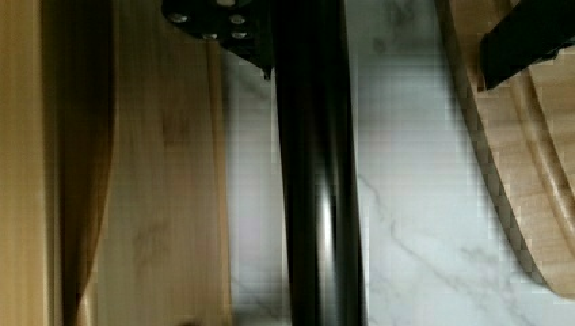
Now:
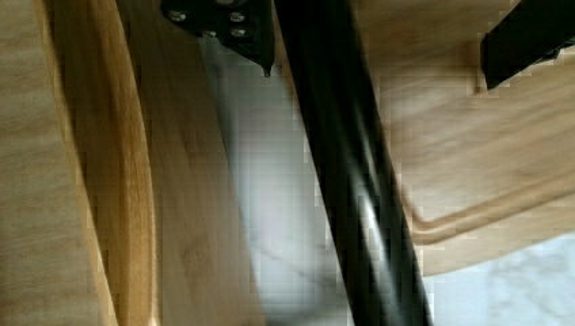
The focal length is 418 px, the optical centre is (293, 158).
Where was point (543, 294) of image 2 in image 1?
out of view
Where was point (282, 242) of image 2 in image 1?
[419, 235]
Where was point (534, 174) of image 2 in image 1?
out of view
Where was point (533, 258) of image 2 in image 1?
out of view
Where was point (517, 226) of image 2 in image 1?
out of view
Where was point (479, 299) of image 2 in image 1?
out of view
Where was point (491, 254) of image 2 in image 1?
out of view
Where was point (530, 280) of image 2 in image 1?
out of view
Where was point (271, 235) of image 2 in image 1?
[409, 226]
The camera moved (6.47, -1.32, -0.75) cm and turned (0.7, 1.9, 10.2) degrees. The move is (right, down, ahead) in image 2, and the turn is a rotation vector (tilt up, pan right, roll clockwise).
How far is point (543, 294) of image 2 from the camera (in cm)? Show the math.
Match in image 1: out of view, so can't triangulate
Estimated depth ≈ 19.8 cm
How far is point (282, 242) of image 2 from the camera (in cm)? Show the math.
Match in image 1: (419, 235)
Lens distortion: small
With the camera's turn undone = (419, 235) rotated by (-0.7, -1.9, -10.2) degrees = (416, 217)
Disparity in x = 416 - 282 = 134 px
Pixels from centre = 416 - 293 = 123 px
Depth = (focal length · move right - pixels from centre · move ahead) / disparity = (418 · 6.47 - 123 · (-0.75)) / 134 = (2704.46 - (-92.25)) / 134 = 2796.71 / 134 = 20.9 cm
